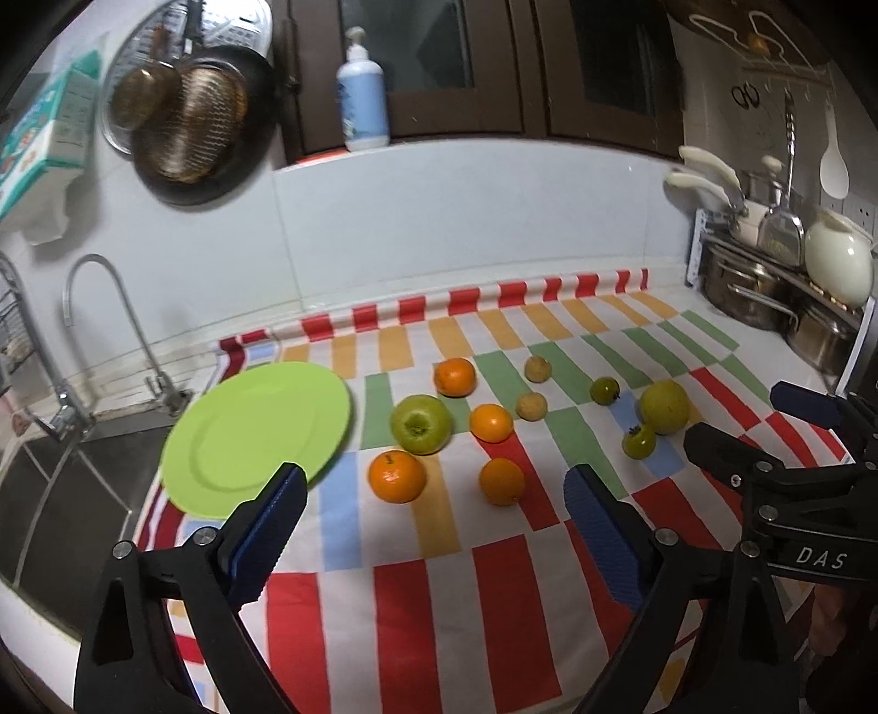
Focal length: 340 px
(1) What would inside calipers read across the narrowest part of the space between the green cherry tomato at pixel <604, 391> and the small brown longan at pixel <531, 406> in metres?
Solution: 0.051
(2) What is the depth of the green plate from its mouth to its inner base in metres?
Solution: 0.015
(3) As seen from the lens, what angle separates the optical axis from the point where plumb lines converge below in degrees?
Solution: 57
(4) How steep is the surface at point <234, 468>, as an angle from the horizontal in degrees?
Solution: 1
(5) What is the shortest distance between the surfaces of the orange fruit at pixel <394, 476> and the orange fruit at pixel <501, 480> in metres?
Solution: 0.038
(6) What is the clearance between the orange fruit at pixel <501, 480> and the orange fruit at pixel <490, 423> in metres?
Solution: 0.037
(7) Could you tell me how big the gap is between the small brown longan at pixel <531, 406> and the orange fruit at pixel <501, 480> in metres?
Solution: 0.068
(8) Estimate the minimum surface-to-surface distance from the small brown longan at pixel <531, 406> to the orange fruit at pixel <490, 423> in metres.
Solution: 0.022
